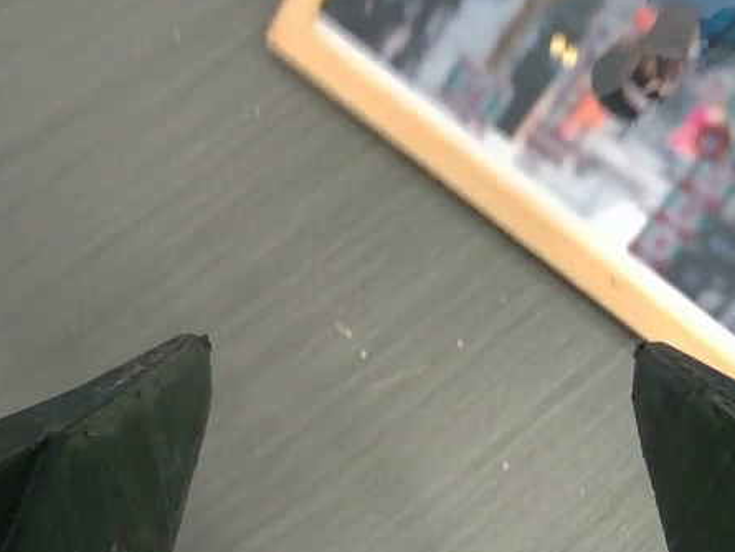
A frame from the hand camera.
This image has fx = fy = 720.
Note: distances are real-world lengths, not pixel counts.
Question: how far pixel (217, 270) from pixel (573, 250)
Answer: 0.205 metres.

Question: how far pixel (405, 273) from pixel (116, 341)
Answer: 0.169 metres.

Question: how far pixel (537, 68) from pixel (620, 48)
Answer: 0.044 metres.

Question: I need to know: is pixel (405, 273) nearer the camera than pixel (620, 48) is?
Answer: No.

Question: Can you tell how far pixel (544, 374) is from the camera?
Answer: 0.407 metres.

